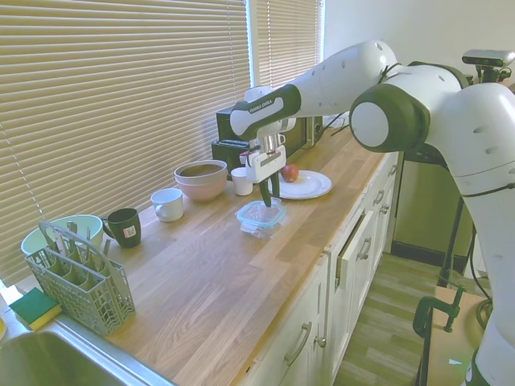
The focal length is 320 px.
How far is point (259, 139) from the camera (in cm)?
90.1
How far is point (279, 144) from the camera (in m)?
0.947
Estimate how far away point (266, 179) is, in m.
0.947
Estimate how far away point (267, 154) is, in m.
0.926
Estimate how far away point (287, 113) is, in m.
0.655
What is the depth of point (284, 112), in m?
0.656
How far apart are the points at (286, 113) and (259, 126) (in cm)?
9.4
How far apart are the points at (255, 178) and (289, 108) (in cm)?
28.2
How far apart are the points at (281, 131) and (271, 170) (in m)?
0.154
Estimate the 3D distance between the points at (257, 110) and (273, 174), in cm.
30.7
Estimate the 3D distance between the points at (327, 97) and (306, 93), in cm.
4.6
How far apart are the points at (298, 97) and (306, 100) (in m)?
0.017
